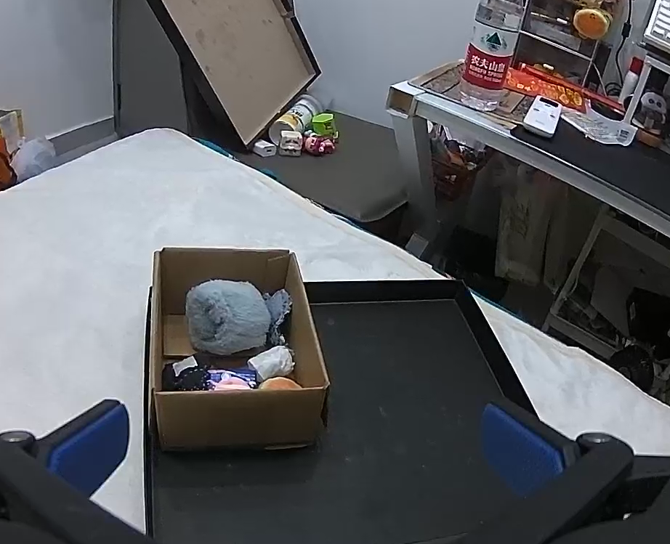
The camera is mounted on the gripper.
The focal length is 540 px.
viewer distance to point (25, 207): 0.757 metres.
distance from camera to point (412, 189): 0.956 metres.
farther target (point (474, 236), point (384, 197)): Point (474, 236).
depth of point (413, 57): 1.156 metres.
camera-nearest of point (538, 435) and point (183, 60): Point (538, 435).
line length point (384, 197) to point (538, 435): 0.899 metres.
